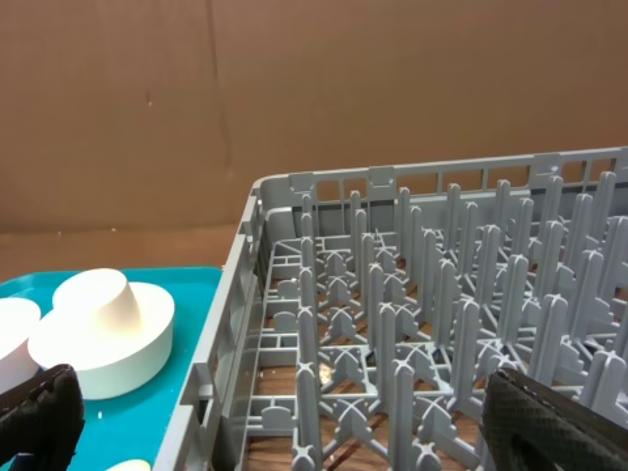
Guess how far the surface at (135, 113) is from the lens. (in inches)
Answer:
around 22.9 in
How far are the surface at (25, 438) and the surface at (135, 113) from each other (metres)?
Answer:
around 0.586 m
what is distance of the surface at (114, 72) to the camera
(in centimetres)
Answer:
around 55.7 cm
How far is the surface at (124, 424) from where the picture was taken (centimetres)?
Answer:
around 31.0 cm
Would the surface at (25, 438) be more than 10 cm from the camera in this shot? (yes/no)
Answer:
no
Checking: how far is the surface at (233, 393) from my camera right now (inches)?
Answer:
around 10.8 in
